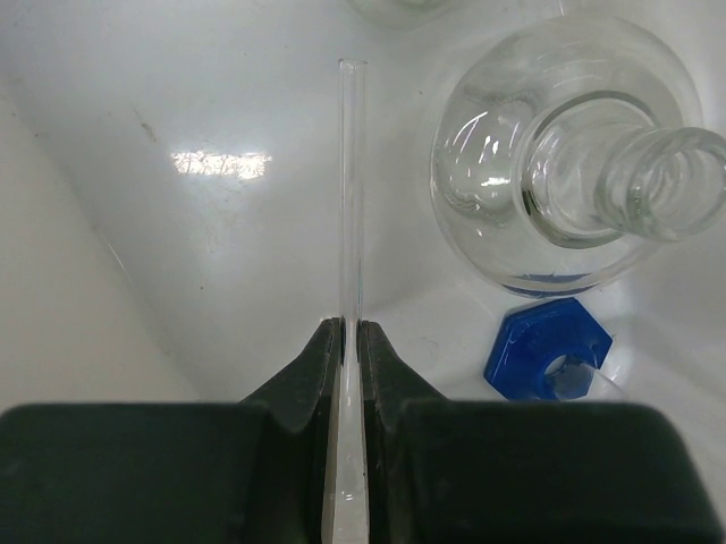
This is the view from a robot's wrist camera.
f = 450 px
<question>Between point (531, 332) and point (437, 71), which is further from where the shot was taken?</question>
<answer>It would be point (531, 332).</answer>
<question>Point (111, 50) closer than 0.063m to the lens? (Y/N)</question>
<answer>N</answer>
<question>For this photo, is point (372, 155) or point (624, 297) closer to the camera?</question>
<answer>That's point (372, 155).</answer>
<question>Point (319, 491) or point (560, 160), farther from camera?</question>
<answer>Probably point (560, 160).</answer>
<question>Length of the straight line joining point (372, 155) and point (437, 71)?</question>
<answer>My estimate is 0.037m.</answer>
